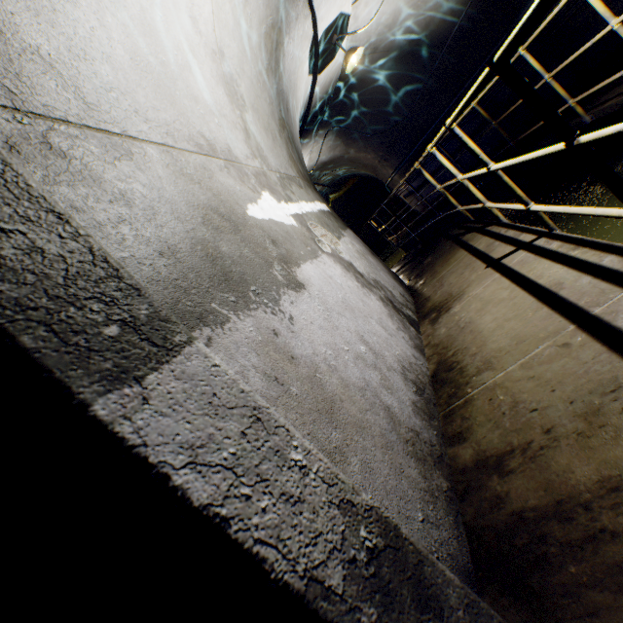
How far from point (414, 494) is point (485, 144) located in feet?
28.5

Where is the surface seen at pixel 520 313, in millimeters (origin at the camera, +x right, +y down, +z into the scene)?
(1401, 16, 2090)

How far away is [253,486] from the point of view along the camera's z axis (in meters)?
0.54

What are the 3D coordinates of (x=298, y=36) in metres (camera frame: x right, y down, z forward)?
(-0.19, -4.02, 4.55)

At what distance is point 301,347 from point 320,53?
6.08m

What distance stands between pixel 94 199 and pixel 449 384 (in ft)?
7.20

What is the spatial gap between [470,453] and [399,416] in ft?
1.27

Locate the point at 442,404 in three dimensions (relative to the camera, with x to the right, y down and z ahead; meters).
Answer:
(0.86, 0.61, 2.04)

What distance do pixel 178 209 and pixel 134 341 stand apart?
1.04m

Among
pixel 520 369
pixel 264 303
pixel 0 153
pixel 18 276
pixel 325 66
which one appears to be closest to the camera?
pixel 18 276

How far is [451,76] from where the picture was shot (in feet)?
22.3

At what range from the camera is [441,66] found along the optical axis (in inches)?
265

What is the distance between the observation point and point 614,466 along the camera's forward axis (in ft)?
3.43

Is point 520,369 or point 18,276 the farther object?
point 520,369

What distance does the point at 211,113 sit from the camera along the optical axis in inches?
94.8

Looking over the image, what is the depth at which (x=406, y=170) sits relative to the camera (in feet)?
30.9

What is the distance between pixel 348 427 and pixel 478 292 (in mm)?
2194

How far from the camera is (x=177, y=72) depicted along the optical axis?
211 centimetres

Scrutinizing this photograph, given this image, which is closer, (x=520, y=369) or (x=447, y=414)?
(x=520, y=369)

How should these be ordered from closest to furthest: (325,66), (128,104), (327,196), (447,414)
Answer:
(128,104), (447,414), (325,66), (327,196)

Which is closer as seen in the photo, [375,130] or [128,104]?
[128,104]

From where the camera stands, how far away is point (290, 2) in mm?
3969

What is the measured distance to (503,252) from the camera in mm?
3033
